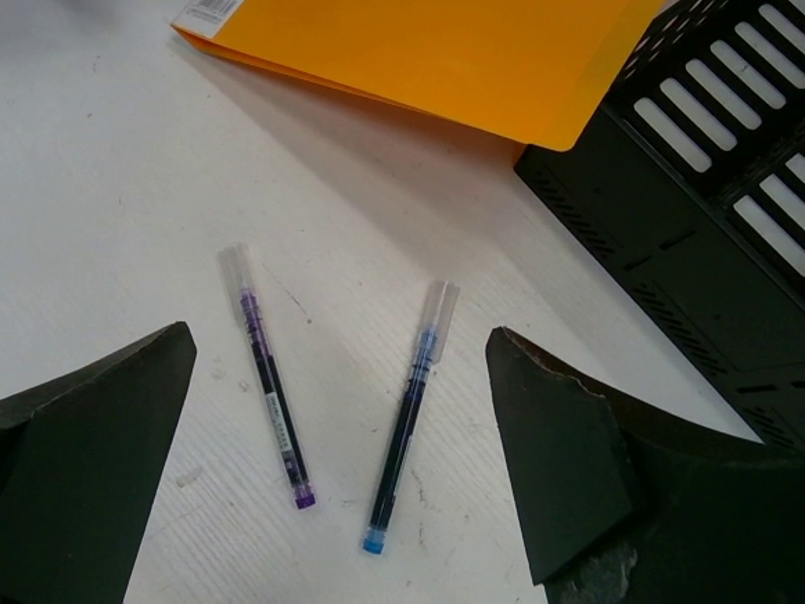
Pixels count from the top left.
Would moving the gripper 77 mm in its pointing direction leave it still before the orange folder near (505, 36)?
yes
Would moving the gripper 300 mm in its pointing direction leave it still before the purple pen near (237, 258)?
no
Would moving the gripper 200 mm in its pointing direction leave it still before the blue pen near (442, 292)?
no
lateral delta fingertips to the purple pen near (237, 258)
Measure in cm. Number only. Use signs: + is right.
-6.4
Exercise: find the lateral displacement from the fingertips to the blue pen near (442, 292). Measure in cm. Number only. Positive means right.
+5.0
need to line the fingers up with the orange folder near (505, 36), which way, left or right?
right
